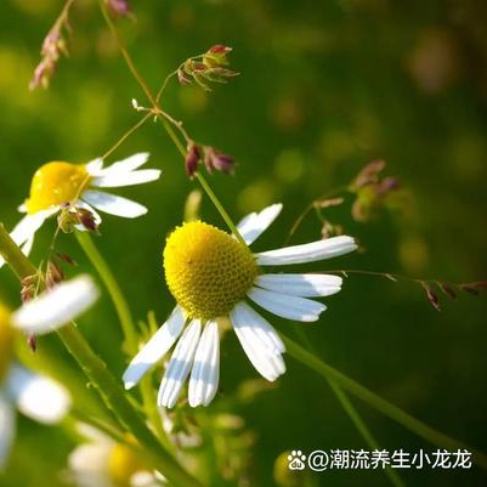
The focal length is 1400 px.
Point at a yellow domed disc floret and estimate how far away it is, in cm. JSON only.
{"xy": [207, 270], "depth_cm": 12.4}
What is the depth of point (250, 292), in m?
0.127
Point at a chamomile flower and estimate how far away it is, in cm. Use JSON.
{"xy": [227, 301], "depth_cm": 12.7}
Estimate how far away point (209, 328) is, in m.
0.125
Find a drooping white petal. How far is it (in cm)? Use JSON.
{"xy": [307, 252], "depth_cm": 12.5}
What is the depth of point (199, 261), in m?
0.126
